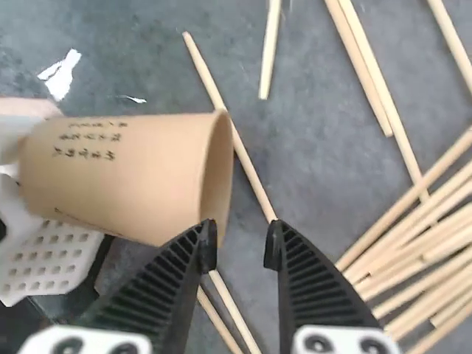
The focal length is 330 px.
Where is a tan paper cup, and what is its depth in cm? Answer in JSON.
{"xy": [140, 178], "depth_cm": 13.9}
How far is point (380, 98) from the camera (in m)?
0.19
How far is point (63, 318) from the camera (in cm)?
21.9
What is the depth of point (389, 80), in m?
0.19
